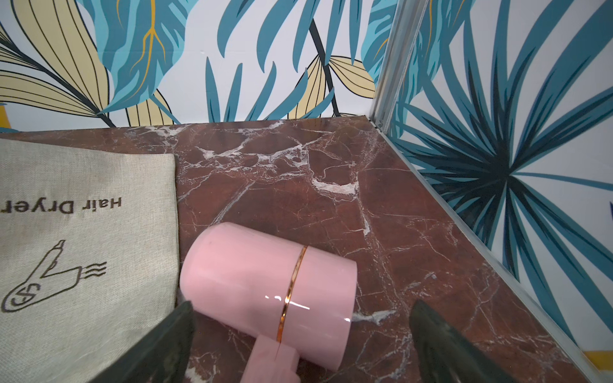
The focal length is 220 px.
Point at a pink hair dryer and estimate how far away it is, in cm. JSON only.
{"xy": [275, 288], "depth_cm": 13.4}
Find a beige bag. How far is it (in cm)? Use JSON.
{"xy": [90, 242], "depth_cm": 22.0}
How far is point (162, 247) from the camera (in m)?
0.217
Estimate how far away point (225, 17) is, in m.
0.341
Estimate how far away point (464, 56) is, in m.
0.303
